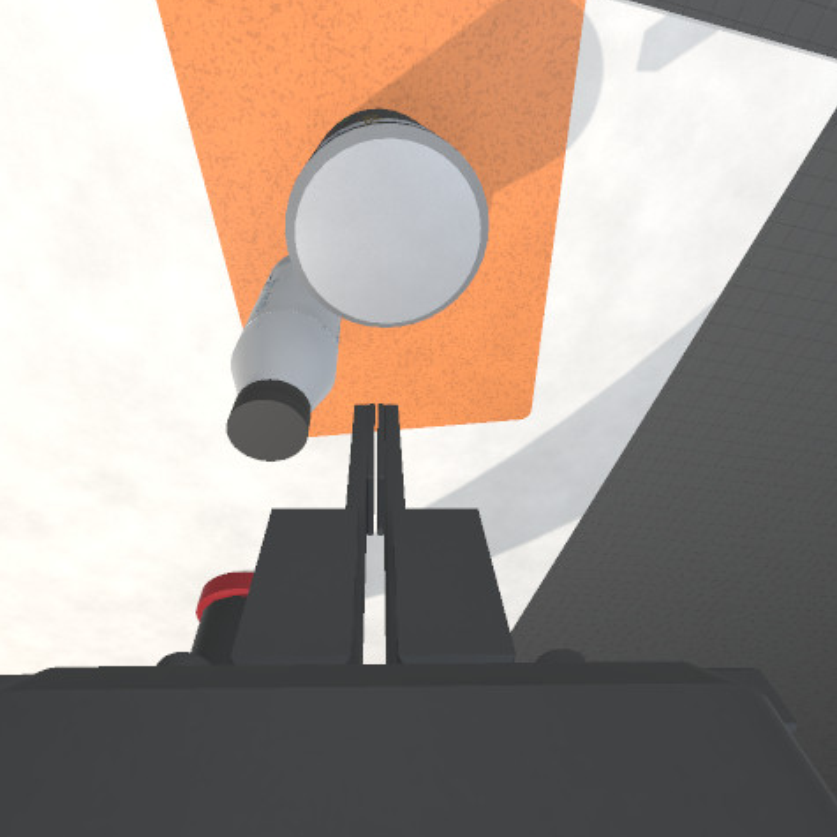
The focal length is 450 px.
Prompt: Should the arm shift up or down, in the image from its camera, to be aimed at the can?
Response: up

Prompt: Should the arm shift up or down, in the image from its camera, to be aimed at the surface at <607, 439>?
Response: down

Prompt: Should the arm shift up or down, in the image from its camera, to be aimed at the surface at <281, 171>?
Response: up

